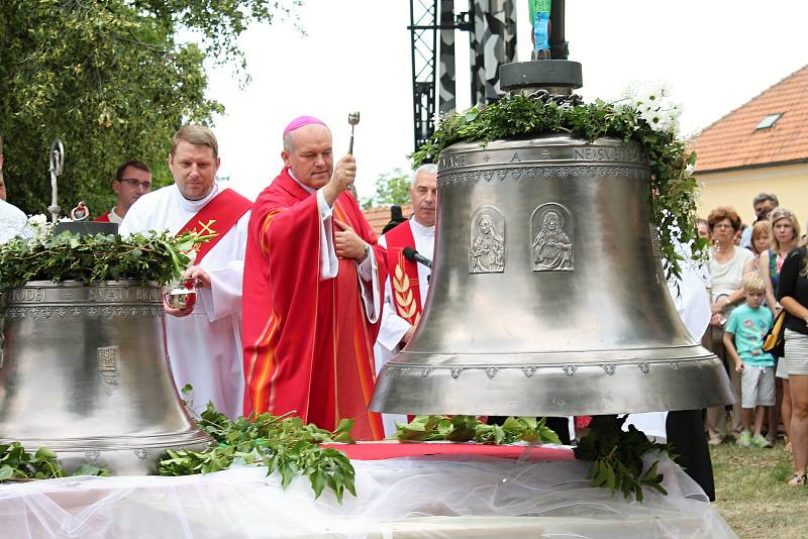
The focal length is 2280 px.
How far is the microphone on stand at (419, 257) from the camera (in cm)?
1357.3
